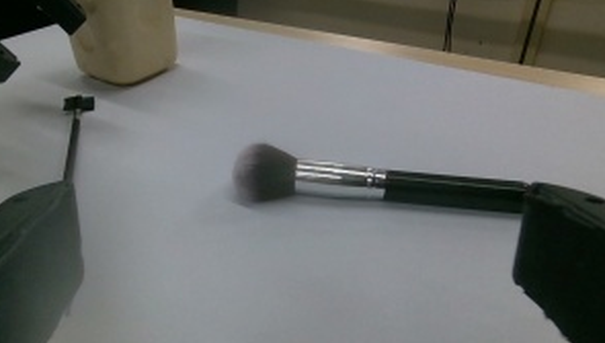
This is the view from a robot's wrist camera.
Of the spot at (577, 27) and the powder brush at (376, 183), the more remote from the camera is the spot at (577, 27).
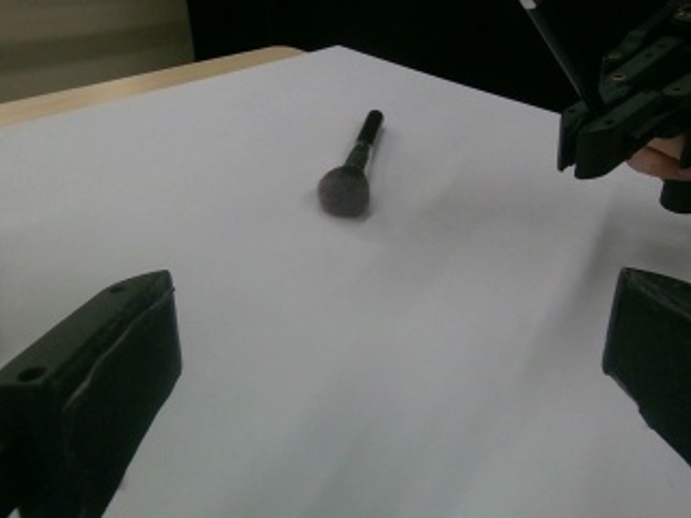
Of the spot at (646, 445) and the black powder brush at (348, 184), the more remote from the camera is the black powder brush at (348, 184).
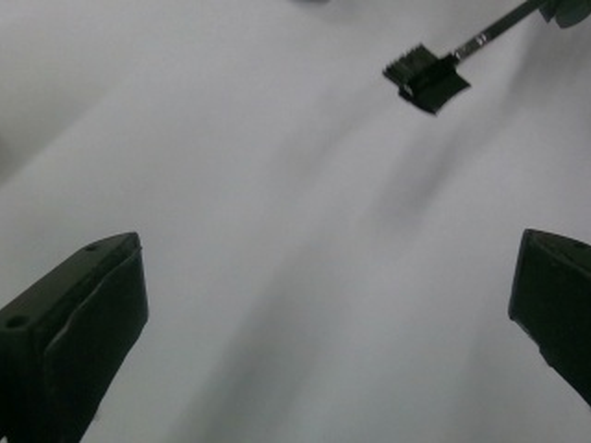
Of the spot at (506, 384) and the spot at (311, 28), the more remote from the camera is the spot at (311, 28).
